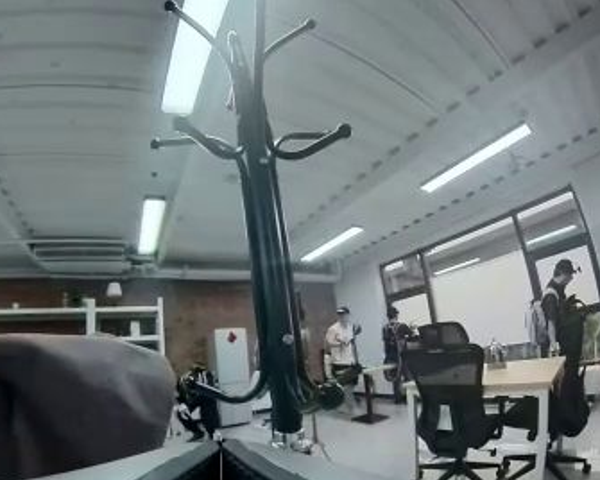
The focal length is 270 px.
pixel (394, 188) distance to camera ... 2.60 metres.
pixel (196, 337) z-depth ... 3.05 metres.
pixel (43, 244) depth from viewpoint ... 2.01 metres.
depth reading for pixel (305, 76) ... 1.52 metres.
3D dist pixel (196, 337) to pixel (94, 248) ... 1.67 metres.
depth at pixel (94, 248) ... 2.35 metres.
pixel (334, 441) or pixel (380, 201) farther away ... Pixel (380, 201).
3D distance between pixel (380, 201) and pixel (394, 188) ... 0.22 metres.
